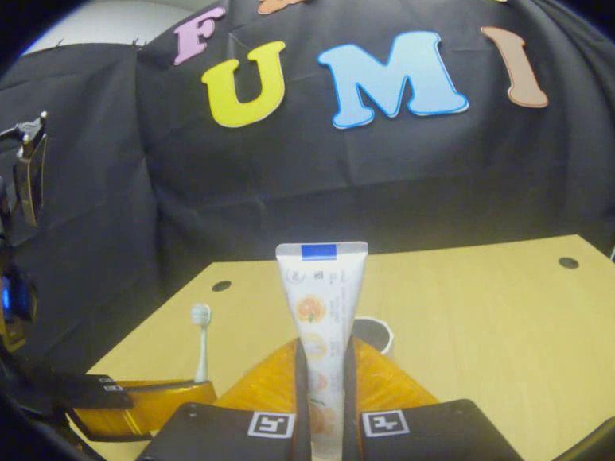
**Question:** What is the depth value of the point located at 375,335, in meters?
**Answer:** 0.23

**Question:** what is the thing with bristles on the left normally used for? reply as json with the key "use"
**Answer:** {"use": "brushing teeth"}

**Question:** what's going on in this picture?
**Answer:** a gripper with orange fingers is holding a white tube over a light wooden table, with a toothbrush and a cup nearby and big colourful letters on a black curtain behind.

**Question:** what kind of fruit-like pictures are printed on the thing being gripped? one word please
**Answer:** oranges

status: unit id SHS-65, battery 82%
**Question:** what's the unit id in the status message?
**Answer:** the unit id is SHS-65.

